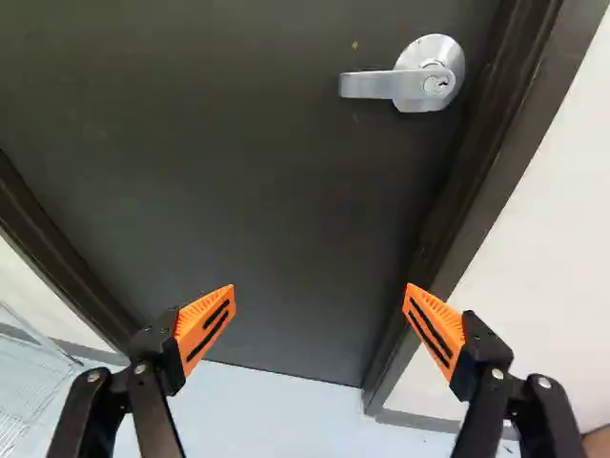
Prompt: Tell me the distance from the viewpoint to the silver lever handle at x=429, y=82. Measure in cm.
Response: 23 centimetres

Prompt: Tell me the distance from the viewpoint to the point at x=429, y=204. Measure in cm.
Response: 38 centimetres

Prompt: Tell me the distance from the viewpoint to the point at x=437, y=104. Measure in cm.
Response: 28 centimetres

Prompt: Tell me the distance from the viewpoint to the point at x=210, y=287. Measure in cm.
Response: 63 centimetres

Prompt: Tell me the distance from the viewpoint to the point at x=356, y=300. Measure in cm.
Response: 56 centimetres

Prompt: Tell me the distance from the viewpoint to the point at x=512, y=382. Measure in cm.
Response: 10 centimetres

